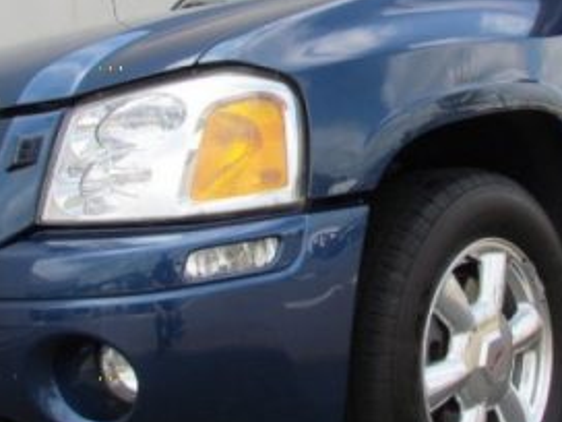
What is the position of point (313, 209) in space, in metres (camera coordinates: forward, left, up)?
(1.72, -0.06, 0.00)

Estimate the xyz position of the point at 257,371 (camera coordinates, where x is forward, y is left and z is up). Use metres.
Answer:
(1.66, 0.04, -0.28)

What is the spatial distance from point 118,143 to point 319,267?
1.42 ft

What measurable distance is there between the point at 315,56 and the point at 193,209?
38 cm

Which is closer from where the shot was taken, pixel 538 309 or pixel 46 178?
pixel 46 178

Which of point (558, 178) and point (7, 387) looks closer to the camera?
point (7, 387)

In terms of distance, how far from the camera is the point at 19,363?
1.69 metres

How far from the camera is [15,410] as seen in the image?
5.68ft

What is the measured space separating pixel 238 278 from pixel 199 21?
25.1 inches

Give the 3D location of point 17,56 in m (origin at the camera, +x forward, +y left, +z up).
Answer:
(2.07, 0.57, 0.34)

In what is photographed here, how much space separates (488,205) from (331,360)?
553 millimetres

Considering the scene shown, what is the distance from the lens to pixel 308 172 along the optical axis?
5.64 ft

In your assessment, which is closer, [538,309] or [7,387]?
[7,387]

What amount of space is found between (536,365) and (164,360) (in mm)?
1025

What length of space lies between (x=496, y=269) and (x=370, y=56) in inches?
23.5

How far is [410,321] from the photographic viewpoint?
1.84m

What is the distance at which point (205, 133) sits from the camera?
1709 millimetres

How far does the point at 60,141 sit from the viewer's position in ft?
5.79

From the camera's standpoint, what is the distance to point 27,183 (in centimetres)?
175

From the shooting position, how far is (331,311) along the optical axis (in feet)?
5.62

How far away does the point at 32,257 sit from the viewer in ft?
5.56
